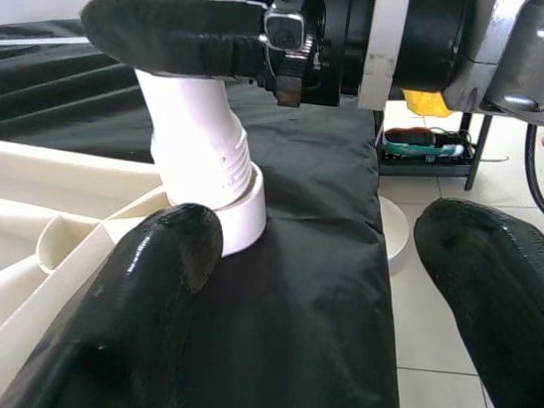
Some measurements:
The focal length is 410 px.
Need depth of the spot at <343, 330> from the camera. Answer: 18.8 cm
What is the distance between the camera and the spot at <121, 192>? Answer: 24.4 cm
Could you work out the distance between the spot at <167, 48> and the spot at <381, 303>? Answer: 15.1 cm
